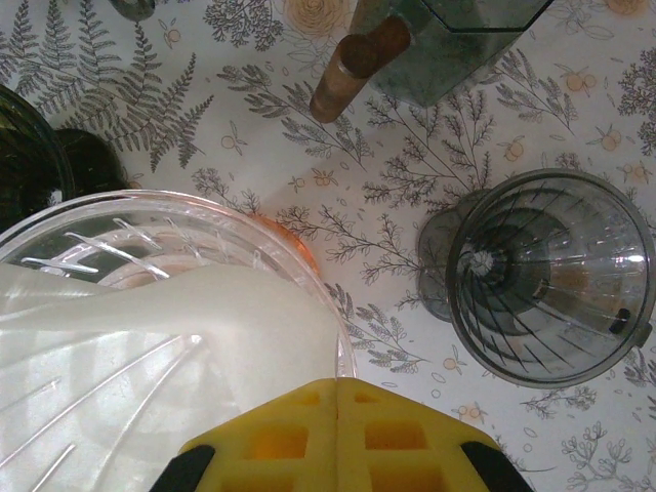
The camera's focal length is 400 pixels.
More than 10 cm between the camera and point (x=313, y=140)? Return JSON. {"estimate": true}
Estimate the depth separation of point (x=111, y=189) relative to point (x=249, y=354). Measure in cm. Return JSON. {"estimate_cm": 12.7}
I'd like the distance from the camera to point (x=421, y=203). Measure in cm. Return JSON. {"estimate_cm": 26.6}
